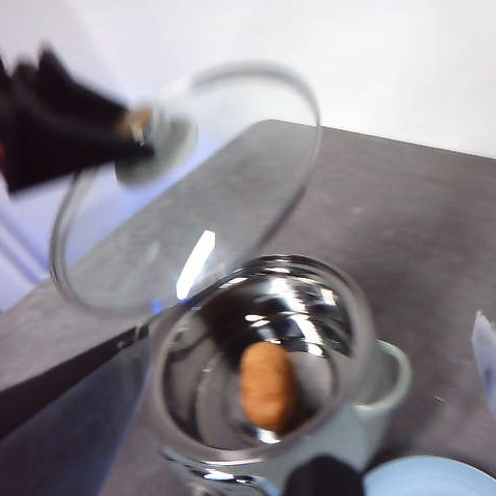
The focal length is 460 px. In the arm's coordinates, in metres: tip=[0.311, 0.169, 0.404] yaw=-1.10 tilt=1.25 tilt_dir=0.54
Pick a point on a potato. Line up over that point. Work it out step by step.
Potato: pixel (266, 385)
Spot straight below the gripper: below the picture
Gap right in the picture ≈ -0.102 m
Gap up in the picture ≈ 0.178 m
Picture right, in the arm's axes = (cos(yaw), sin(yaw)) = (cos(-1.10), sin(-1.10)) = (0.454, -0.891)
Picture up, in the arm's axes = (-sin(yaw), cos(yaw)) = (0.891, 0.454)
Move = gap right × picture right + gap up × picture up = -0.102 × (0.454, -0.891) + 0.178 × (0.891, 0.454) = (0.112, 0.172) m
Target = tip + move = (0.311, 0.169) + (0.112, 0.172) = (0.423, 0.341) m
Distance to move = √(0.112² + 0.172²) = 0.205 m
Lined up before moving (within 0.02 m)? 0.205 ≥ 0.02, so no
